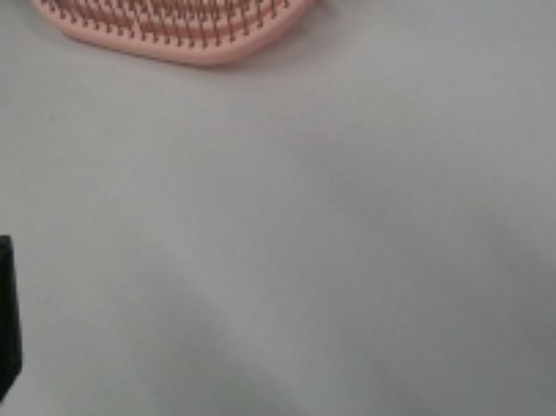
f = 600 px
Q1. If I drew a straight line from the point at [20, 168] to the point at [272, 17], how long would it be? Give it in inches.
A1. 3.7in

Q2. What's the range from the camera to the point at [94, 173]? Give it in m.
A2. 0.181m

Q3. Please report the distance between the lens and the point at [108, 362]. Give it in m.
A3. 0.147m

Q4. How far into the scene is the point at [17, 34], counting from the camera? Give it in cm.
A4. 22.0cm

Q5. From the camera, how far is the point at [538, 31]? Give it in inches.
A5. 7.9in

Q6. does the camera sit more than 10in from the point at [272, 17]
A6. no

